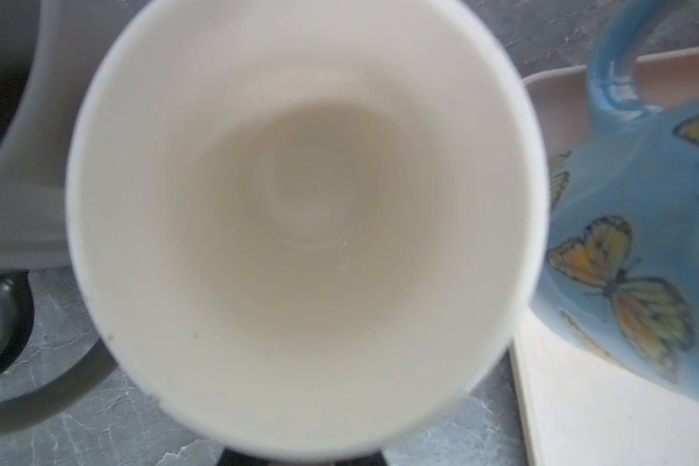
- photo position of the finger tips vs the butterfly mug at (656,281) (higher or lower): lower
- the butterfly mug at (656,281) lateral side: right
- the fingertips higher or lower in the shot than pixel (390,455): higher
